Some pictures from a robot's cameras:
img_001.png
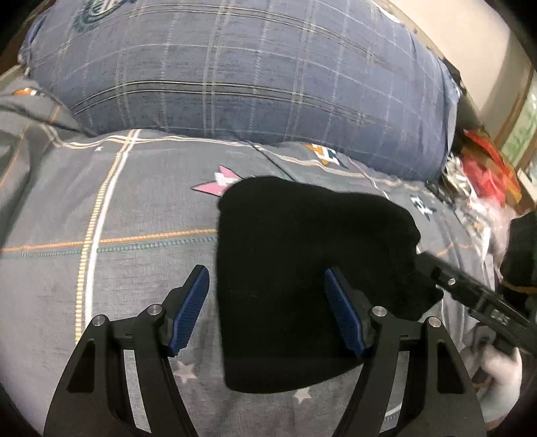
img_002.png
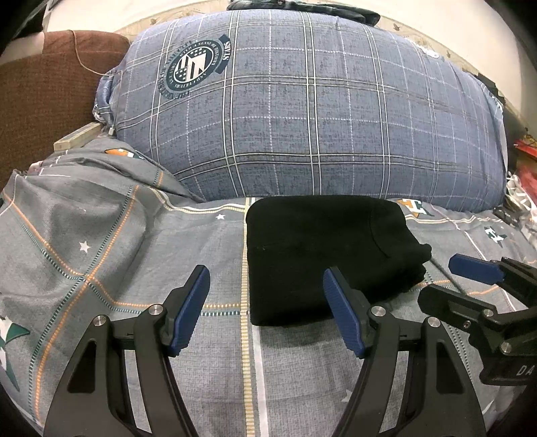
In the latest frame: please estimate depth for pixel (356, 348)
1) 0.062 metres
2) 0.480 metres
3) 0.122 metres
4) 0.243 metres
1) 0.062 metres
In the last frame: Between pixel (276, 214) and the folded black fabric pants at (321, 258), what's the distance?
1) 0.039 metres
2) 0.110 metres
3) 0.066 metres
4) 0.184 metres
3) 0.066 metres
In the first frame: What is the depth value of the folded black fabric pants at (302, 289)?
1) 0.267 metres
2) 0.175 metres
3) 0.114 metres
3) 0.114 metres
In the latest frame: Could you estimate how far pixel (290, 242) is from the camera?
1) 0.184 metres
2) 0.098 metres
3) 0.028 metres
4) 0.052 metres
1) 0.184 metres
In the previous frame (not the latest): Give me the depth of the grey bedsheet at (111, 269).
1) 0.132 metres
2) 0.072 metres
1) 0.132 metres
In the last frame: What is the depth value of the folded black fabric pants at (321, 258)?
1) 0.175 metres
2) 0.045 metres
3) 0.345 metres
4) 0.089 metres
1) 0.175 metres
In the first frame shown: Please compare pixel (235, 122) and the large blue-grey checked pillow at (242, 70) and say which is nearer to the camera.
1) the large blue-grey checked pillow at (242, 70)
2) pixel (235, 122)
1) the large blue-grey checked pillow at (242, 70)
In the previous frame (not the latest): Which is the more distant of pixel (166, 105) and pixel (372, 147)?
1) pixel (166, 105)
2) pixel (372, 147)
2) pixel (372, 147)
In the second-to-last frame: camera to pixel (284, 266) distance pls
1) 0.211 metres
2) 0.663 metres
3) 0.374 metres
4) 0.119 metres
4) 0.119 metres
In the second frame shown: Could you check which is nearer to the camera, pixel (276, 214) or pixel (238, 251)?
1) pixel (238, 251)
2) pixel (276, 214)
2) pixel (276, 214)
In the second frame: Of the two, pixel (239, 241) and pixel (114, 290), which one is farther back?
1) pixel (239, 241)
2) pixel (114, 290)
1) pixel (239, 241)
